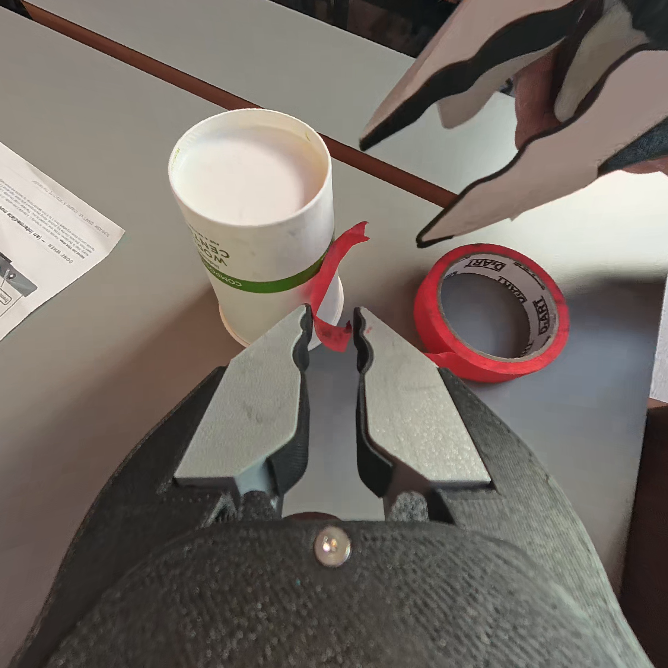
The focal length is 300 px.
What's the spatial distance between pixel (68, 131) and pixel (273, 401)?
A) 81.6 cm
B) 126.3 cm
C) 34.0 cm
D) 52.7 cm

C

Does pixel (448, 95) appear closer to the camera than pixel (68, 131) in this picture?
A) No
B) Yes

B

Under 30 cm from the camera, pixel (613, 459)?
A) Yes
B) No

A

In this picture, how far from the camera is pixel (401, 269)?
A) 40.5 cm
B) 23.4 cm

B

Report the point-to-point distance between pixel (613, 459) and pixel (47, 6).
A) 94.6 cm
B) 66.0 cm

B

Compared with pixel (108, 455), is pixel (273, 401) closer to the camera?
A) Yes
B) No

A

